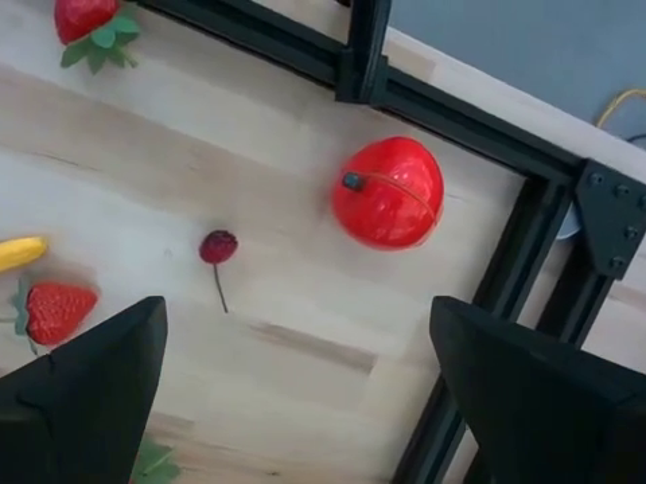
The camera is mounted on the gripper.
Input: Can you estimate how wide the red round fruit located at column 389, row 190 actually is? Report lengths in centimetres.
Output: About 5.5 centimetres across.
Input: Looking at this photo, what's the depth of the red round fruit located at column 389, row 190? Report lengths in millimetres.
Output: 214 millimetres.
